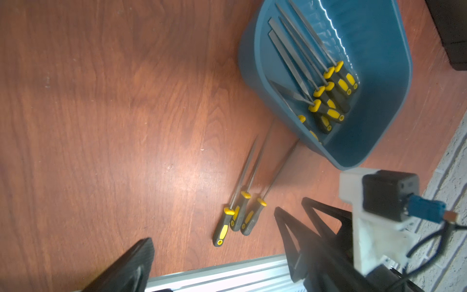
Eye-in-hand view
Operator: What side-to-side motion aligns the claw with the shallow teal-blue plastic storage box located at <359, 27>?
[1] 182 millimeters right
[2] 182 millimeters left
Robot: 1
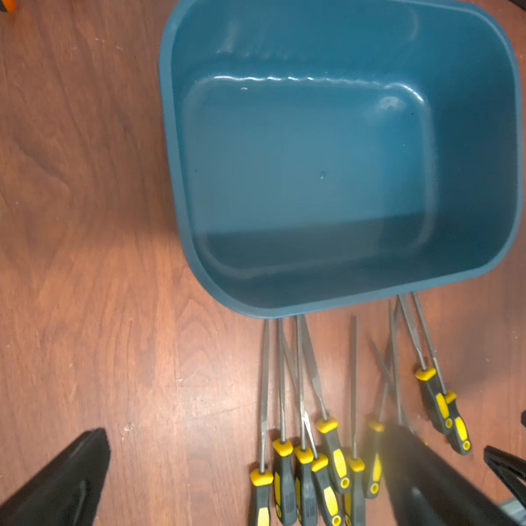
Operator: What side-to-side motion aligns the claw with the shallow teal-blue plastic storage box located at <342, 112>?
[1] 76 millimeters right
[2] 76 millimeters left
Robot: 1
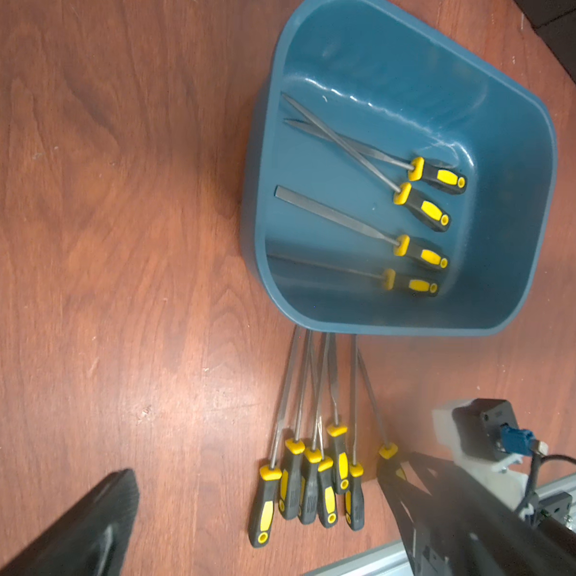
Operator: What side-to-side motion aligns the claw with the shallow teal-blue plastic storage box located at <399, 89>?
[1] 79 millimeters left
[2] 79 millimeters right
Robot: 2
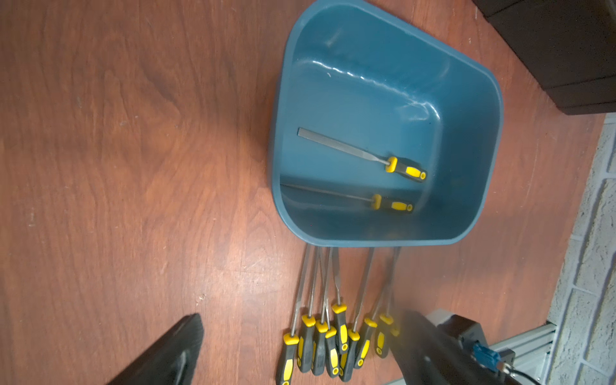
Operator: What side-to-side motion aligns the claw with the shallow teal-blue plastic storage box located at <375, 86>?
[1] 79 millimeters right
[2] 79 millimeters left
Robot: 1
